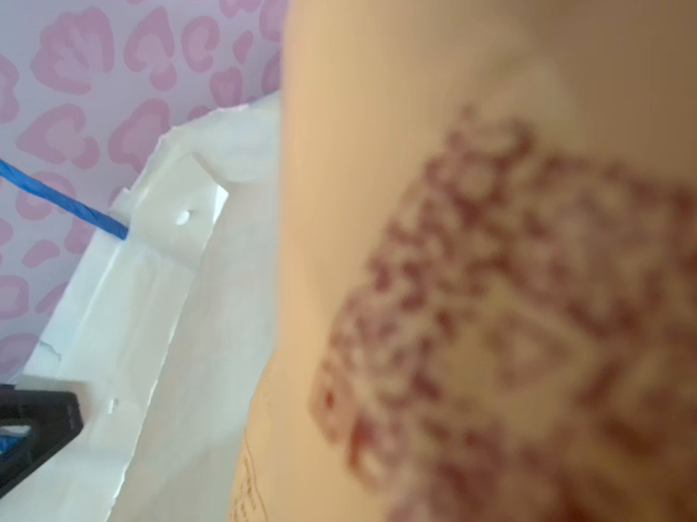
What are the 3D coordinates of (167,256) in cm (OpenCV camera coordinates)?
(-7.6, -0.1, 18.1)

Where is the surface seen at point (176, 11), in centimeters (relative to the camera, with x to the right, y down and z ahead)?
(-19.4, -26.1, 50.0)

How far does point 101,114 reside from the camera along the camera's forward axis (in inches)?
19.09

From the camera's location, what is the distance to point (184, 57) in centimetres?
53.2

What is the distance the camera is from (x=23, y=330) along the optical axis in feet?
1.711

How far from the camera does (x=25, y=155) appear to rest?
17.42 inches

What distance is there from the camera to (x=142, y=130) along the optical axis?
531 mm

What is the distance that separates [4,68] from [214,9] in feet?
0.771

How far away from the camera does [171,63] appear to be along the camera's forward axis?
0.523 m

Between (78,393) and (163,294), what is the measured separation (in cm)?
4.6

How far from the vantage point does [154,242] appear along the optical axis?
0.573 feet

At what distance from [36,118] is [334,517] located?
50.3 cm

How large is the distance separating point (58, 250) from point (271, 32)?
1.260 ft

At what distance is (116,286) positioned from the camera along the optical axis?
0.163 metres

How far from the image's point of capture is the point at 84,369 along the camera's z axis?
15.7 centimetres

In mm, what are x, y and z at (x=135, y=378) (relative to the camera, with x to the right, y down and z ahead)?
(-86, 45, 172)

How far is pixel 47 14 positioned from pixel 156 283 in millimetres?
373
